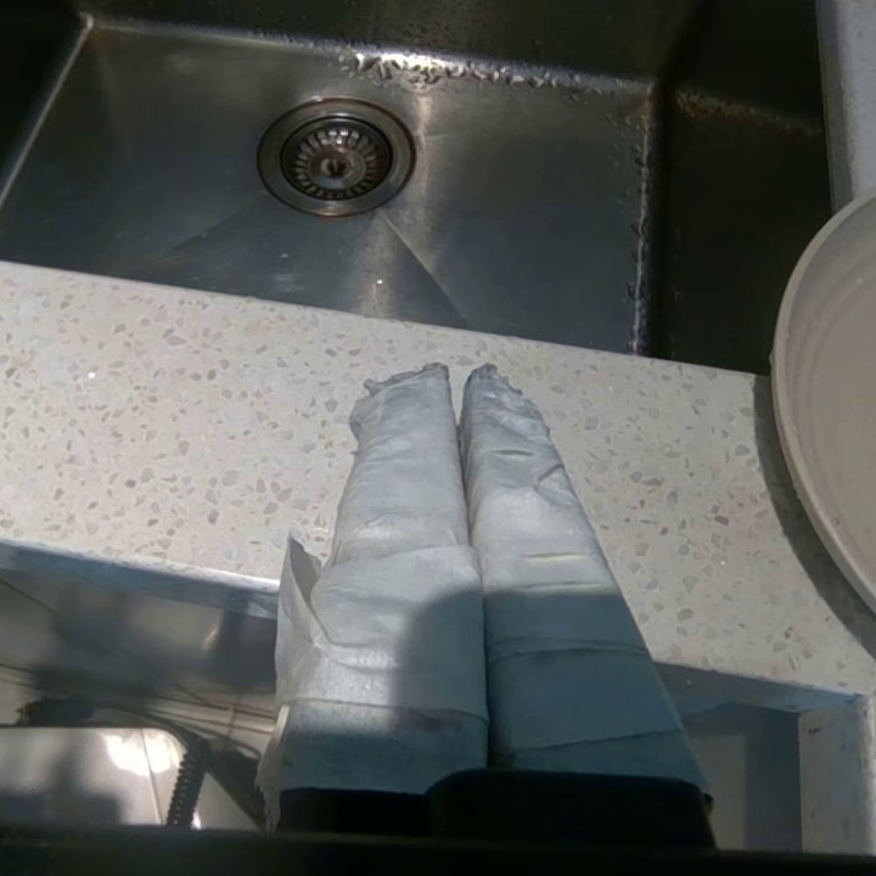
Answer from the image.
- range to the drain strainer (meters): 0.60
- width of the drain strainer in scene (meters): 0.12
